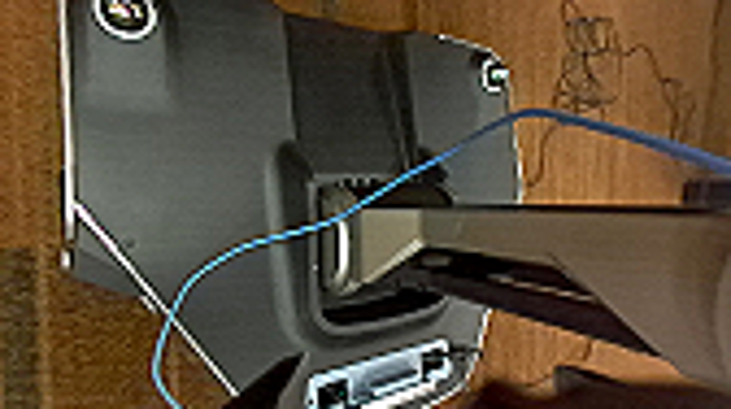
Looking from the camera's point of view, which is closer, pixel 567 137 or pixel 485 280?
pixel 485 280

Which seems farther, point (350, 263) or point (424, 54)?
point (424, 54)

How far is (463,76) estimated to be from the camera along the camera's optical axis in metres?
0.646

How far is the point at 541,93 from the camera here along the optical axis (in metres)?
1.170

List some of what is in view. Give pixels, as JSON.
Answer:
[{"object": "thin blue cable", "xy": [419, 171]}]

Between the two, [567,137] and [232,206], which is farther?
[567,137]

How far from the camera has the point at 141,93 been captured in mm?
401

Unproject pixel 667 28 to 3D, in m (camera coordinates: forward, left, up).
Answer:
(1.519, -1.167, 0.682)

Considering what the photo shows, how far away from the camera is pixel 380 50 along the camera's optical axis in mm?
613

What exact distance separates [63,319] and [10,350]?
7.1cm

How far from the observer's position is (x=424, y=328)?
551 millimetres

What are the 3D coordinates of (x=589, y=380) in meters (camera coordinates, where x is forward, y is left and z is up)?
(0.110, -0.063, -0.049)

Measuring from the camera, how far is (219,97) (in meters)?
0.439

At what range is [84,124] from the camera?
37.5 cm

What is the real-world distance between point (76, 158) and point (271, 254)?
0.676 feet

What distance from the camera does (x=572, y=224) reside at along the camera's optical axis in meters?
0.227

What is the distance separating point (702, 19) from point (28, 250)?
2.354 meters

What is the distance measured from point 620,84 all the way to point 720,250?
1.491 metres
